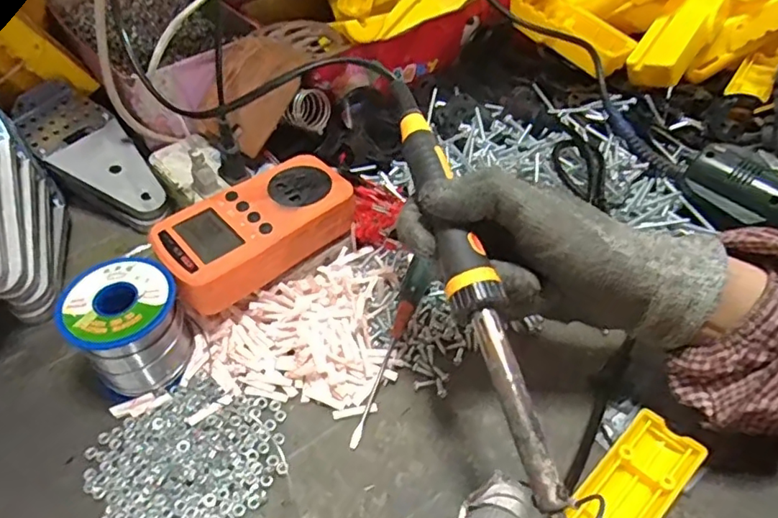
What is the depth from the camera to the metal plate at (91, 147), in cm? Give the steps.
Opposite edges: (34, 87), (151, 227)
True size across the line of sight ≈ 14.8 cm
Apparent size = √((151 - 34)² + (227 - 87)²) = 182 px
Focal length ≈ 560 px
Distance from the camera = focal length × true size / apparent size = 560 × 14.8 / 182 = 45.5 cm
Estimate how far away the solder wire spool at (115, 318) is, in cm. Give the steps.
Opposite edges: (101, 262), (146, 393)
True size across the line of sight ≈ 8.5 cm
Apparent size = √((146 - 101)² + (393 - 262)²) = 139 px
Distance from the camera = focal length × true size / apparent size = 560 × 8.5 / 139 = 34.2 cm
